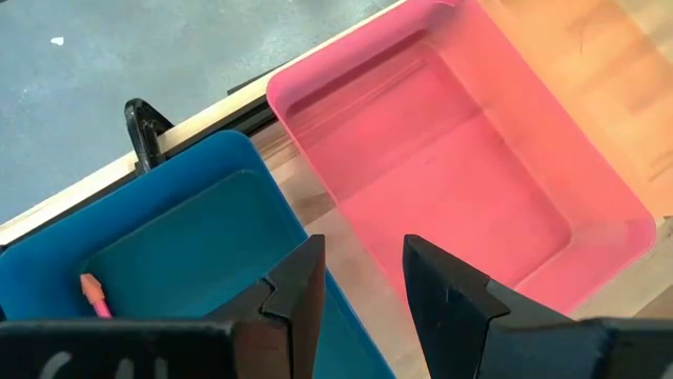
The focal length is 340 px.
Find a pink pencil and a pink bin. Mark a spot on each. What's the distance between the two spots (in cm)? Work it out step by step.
Pink pencil: pixel (92, 288), depth ≈ 27.3 cm
Pink bin: pixel (447, 148), depth ≈ 31.4 cm
Gap across the image ≈ 32.2 cm
Depth gap = 31.4 - 27.3 = 4.1 cm
Distance = √(gap across the image² + depth gap²) = √(32.2² + 4.1²) = 32.5 cm
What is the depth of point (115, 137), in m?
1.208
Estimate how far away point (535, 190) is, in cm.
31.0
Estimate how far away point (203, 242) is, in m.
0.289
